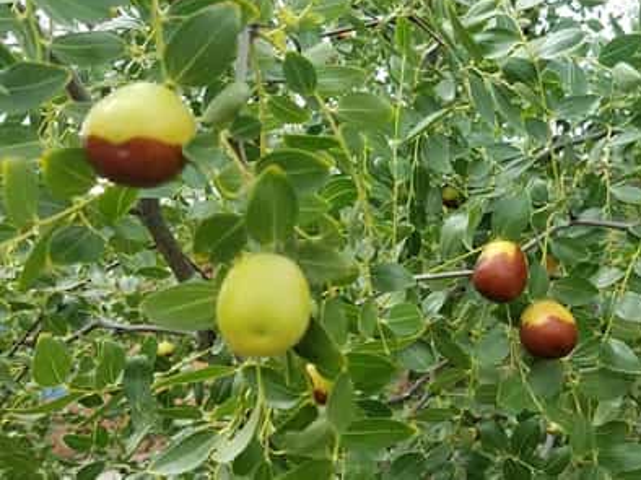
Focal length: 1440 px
how wide the glossy green leaf located at (204, 44) is?

0.021 meters.

From the camera, how far is the ripening fruit with red patch located at (139, 135)?

0.462 meters.

Determine whether the ripening fruit with red patch located at (139, 135) is wider than 0.06 meters.

No.

Tell me how wide the dark green leaf located at (272, 207) is.

0.016 meters.

Judging from the image, how far is the dark green leaf located at (272, 207) from the ripening fruit with red patch located at (139, 135)?

0.051 meters.

What is the real-world size of the dark green leaf located at (272, 207) at its longest?

0.024 meters.

